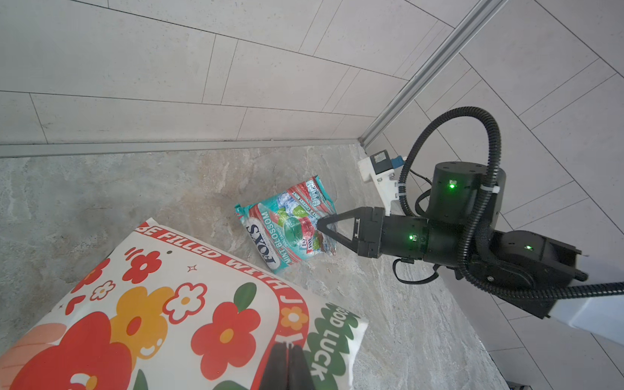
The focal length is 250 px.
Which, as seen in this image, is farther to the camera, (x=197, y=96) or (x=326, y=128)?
(x=326, y=128)

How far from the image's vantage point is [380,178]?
41.5 cm

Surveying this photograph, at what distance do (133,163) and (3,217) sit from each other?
0.554 ft

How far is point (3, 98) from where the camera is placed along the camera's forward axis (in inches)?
11.28

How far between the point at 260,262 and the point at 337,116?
443mm

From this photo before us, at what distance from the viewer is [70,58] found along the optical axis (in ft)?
0.97

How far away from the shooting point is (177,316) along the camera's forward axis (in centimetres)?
16.0

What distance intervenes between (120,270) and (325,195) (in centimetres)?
38.4

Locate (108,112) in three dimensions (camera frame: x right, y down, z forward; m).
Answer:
(-0.324, -0.123, 0.372)

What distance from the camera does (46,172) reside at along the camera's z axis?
321 mm

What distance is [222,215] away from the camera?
440 millimetres

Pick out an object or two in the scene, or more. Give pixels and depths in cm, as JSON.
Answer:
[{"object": "paper bag", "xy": [168, 322], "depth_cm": 15.7}]

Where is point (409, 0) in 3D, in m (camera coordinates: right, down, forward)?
(0.176, -0.337, 0.517)

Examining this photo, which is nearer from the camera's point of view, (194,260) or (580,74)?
(194,260)

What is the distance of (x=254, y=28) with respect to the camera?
399 mm

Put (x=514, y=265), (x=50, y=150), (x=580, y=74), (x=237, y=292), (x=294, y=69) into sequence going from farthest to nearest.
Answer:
(x=580, y=74) → (x=294, y=69) → (x=50, y=150) → (x=514, y=265) → (x=237, y=292)

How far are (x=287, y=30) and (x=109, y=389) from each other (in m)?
0.48

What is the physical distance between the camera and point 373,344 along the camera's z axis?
0.47m
